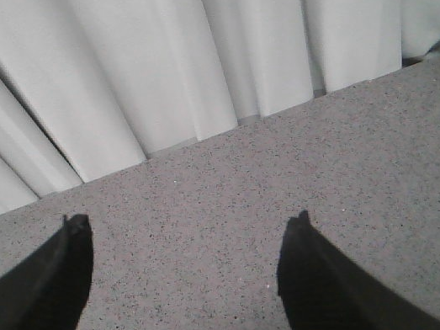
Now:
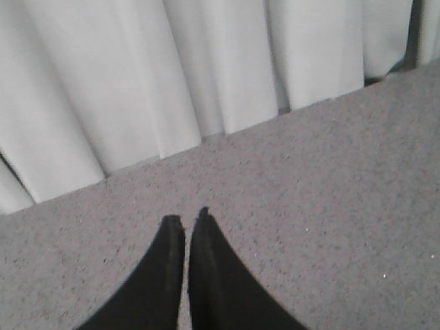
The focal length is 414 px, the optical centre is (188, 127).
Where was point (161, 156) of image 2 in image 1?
[199, 138]
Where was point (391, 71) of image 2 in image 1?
[430, 52]
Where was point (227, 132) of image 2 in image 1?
[263, 115]
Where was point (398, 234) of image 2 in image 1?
[434, 215]
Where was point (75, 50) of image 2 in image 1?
[120, 40]
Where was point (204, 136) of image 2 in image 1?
[239, 119]
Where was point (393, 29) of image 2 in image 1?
[433, 8]
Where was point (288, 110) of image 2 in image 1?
[324, 93]
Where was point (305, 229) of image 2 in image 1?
[342, 209]
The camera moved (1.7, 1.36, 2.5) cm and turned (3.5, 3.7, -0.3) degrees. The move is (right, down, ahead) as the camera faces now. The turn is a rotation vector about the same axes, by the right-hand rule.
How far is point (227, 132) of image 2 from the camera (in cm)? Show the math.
Match in image 1: (263, 115)
Lens distortion: small
With the camera's turn undone = (263, 115) rotated by (-3.5, -3.7, 0.3) degrees = (236, 141)
Parallax in x = 236 - 227 = 9 px, too small to triangulate
Depth by eye ≈ 65.4 cm
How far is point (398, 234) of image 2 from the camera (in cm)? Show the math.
Match in image 1: (434, 215)
Lens distortion: small
With the camera's turn undone = (434, 215) rotated by (-3.5, -3.7, 0.3) degrees = (402, 239)
Parallax in y = 239 - 234 = 5 px, too small to triangulate
Depth by eye ≈ 48.9 cm
